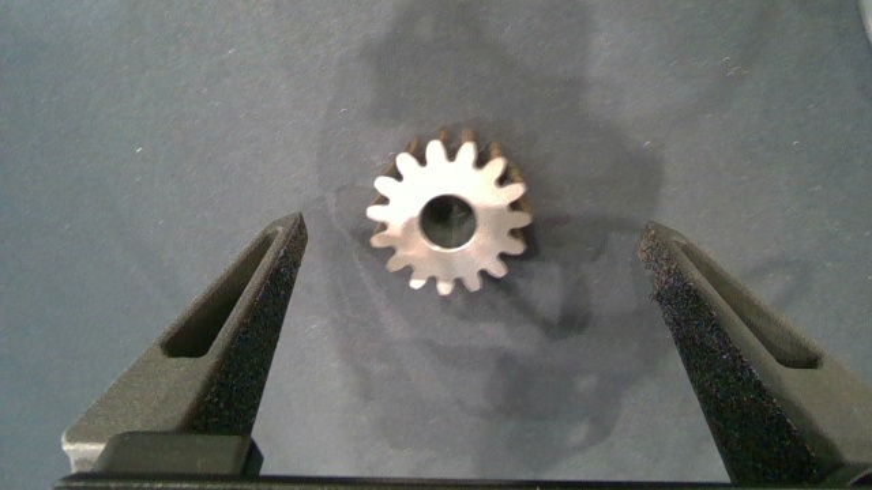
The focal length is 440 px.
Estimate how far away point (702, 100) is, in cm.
12.4
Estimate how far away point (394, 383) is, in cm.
16.9
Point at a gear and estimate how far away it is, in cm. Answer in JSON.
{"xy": [450, 219], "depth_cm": 12.8}
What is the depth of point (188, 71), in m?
0.13
